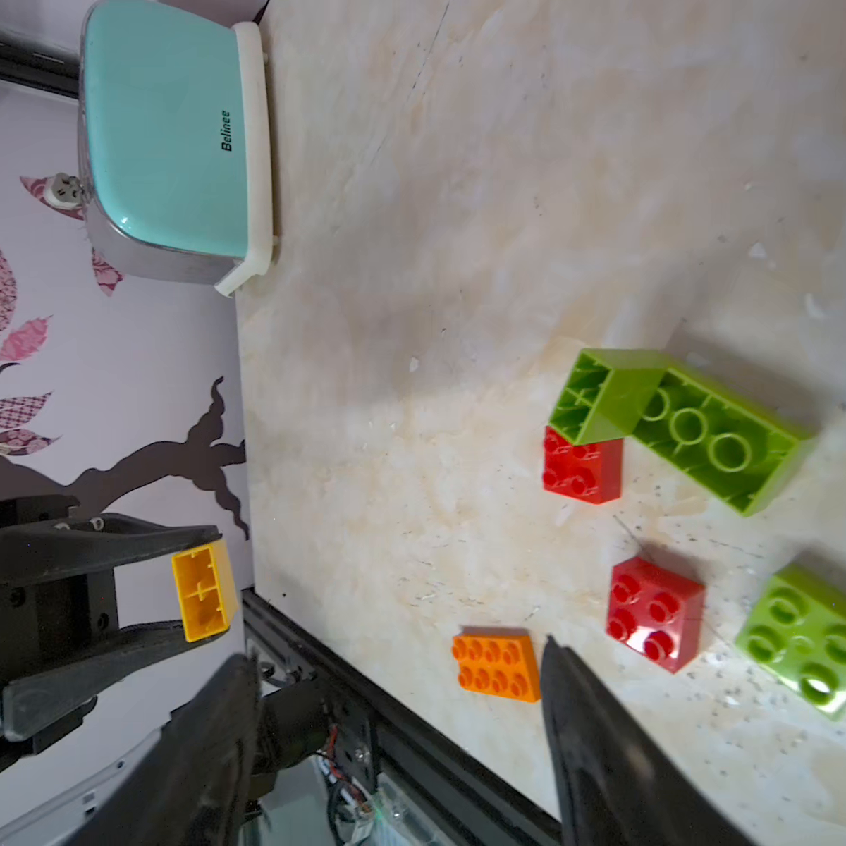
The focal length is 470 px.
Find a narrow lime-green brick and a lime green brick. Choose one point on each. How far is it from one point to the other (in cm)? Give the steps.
Narrow lime-green brick: at (816, 639), depth ≈ 15.8 cm
Lime green brick: at (708, 430), depth ≈ 18.0 cm
Gap in the image plane ≈ 6.7 cm
Depth gap = 18.0 − 15.8 = 2.2 cm
Straight-line distance = √(gap in the image plane² + depth gap²) = √(6.7² + 2.2²) = 7.1 cm
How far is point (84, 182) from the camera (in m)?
0.528
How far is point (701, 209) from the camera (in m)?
0.198
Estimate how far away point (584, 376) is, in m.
0.183
